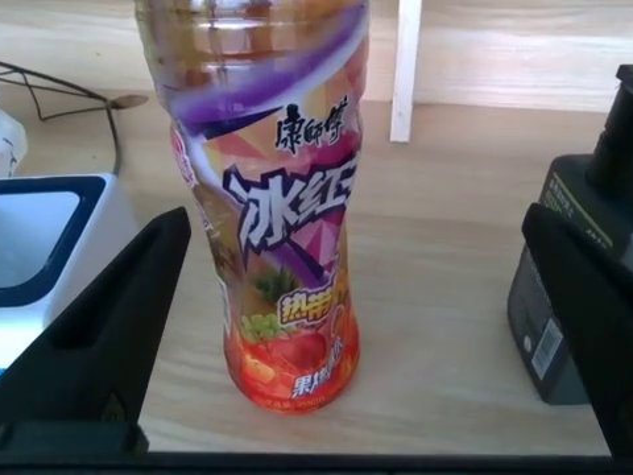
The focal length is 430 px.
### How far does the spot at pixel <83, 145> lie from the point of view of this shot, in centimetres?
It's about 42.3 cm away.

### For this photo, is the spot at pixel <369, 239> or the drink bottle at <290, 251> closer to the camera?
The closer one is the drink bottle at <290, 251>.

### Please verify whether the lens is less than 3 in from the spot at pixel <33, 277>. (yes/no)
No.

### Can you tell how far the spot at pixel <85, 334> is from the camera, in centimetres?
Estimated at 8.2 cm.

